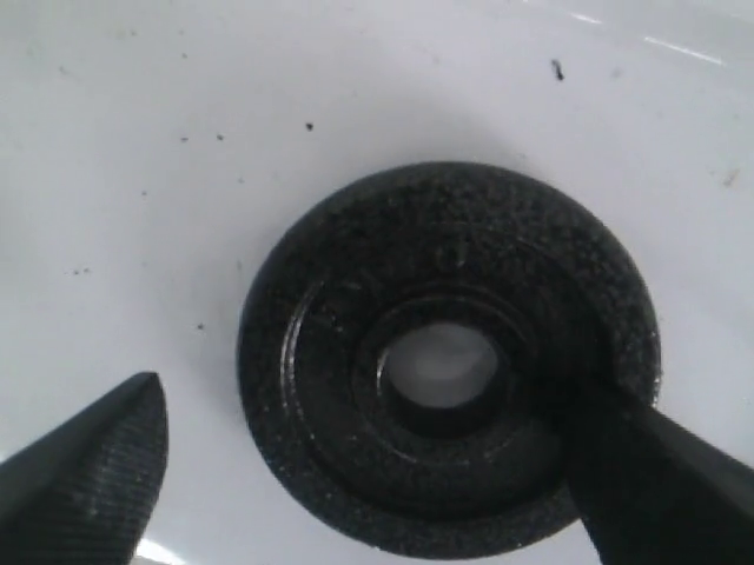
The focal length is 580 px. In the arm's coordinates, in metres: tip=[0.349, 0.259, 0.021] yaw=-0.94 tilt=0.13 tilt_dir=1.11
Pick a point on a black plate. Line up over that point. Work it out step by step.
Black plate: pixel (319, 354)
Going straight down, the gripper lands at: (373, 401)
Error right in the image ≈ -0.011 m
Error up in the image ≈ 0.010 m
Image right, in the arm's axes = (cos(yaw), sin(yaw)) = (cos(-0.94), sin(-0.94)) = (0.590, -0.808)
Image up, in the arm's axes = (-sin(yaw), cos(yaw)) = (0.808, 0.590)
Move = error right * image right + error up * image up = -0.011 * (0.590, -0.808) + 0.010 * (0.808, 0.590) = (0.002, 0.015) m
Goal = tip + move = (0.349, 0.259) + (0.002, 0.015) = (0.351, 0.274) m
Distance to move = sqrt(0.002^2 + 0.015^2) = 0.015 m
Lined up to begin with (within 0.02 m)? 0.015 < 0.02, so yes
